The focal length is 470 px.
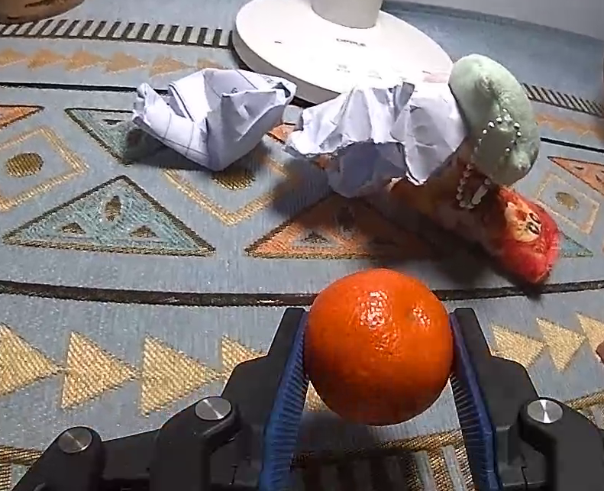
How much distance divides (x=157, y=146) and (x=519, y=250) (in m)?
0.176

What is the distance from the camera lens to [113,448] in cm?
8.0

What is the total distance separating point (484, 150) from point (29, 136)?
208 mm

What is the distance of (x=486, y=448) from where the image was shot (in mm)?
72

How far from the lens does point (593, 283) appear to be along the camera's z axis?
0.216 meters

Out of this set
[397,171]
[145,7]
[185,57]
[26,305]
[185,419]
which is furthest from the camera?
[145,7]

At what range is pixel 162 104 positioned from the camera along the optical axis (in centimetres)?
20.7

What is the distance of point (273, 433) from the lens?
0.082m

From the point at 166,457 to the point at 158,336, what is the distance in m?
0.086

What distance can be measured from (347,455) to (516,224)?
5.03 inches

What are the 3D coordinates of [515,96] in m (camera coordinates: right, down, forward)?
(0.077, -0.054, 0.152)

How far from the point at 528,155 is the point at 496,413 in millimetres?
113

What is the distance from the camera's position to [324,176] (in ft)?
0.742

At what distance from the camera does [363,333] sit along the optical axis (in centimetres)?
10.2

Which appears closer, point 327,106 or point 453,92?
point 453,92

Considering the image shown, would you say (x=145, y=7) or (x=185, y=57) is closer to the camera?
(x=185, y=57)

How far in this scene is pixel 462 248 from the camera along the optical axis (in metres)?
0.214

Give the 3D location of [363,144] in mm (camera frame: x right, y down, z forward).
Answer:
(24, -39, 180)

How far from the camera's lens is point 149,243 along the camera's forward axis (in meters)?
0.179

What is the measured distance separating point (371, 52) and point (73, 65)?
0.195 metres

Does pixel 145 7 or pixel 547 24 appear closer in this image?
pixel 145 7

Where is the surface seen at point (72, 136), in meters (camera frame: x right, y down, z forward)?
(-0.115, -0.050, 0.207)

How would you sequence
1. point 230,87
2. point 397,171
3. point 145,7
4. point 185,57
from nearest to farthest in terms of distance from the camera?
point 397,171 < point 230,87 < point 185,57 < point 145,7
